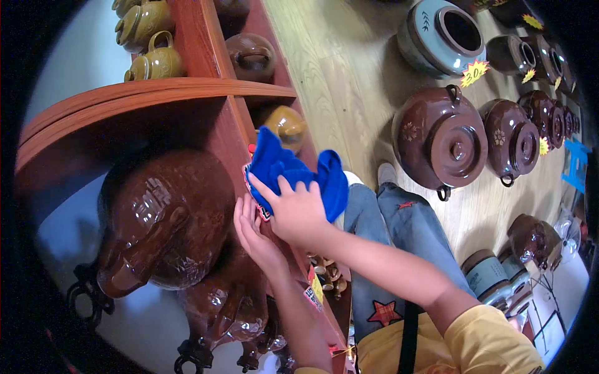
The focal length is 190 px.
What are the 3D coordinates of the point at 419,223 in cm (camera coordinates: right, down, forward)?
(34.9, 8.2, 52.2)

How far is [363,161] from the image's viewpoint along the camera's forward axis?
0.811 metres

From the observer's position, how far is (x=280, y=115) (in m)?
0.609

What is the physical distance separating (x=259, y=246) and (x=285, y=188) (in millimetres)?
108

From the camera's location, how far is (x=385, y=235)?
62.5 cm

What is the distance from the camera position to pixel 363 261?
23.7 cm

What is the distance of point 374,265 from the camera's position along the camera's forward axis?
0.770 feet

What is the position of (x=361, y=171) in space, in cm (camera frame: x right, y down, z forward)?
(24.3, -11.5, 83.7)

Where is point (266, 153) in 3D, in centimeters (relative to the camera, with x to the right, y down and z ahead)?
(-8.1, -8.6, 36.6)

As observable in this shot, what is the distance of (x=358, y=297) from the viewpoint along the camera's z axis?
0.455m

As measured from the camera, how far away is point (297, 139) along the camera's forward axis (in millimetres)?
668

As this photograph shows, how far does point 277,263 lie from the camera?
0.282m

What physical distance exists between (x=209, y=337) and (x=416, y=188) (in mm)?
984

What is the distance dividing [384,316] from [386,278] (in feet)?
0.772

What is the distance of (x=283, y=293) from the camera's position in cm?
27.7
